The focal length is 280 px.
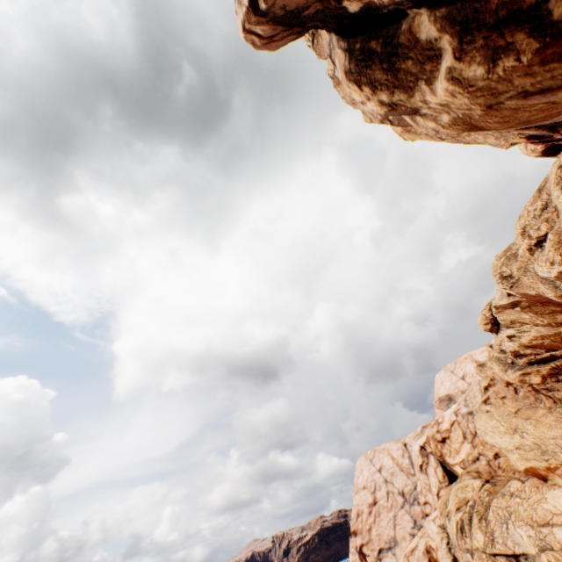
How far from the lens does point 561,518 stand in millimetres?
33562

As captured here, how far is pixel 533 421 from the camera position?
3734 centimetres

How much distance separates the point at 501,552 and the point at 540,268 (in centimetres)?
4136

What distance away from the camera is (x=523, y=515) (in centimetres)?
3641

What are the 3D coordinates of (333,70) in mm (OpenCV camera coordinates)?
(1534, -6175, 8250)

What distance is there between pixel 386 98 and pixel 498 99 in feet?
7.64

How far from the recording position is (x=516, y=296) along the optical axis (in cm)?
2792

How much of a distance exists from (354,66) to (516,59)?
3.59 m

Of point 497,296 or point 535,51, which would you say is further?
point 497,296

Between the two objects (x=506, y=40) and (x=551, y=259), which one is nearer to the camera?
(x=506, y=40)

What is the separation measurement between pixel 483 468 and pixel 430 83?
63812mm

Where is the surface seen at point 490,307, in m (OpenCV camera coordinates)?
(26.71, 3.42, 35.84)

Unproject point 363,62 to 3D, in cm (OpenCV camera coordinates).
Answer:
(194, -510, 656)

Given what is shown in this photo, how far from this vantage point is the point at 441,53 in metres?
5.22

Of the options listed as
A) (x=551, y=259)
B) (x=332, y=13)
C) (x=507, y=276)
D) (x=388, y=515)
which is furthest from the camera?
(x=388, y=515)

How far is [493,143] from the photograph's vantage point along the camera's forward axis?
15523 mm

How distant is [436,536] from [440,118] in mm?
63204

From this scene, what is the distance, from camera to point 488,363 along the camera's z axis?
137ft

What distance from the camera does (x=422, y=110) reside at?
6070 mm

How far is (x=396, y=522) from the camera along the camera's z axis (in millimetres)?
75625

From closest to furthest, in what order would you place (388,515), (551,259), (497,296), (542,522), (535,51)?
(535,51) < (551,259) < (497,296) < (542,522) < (388,515)

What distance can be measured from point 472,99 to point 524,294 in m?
28.7

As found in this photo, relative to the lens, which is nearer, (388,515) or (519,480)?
(519,480)
